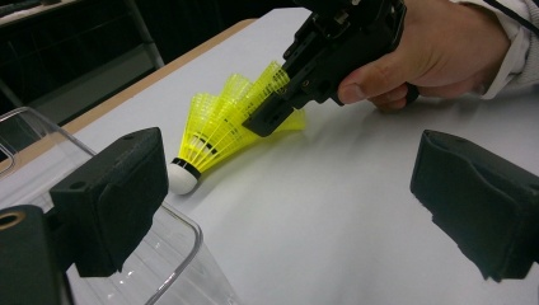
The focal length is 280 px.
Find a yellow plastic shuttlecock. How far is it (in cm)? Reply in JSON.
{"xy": [216, 136], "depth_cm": 22.9}
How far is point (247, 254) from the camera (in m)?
0.18
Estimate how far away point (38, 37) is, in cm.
136.8
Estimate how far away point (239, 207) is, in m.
0.21
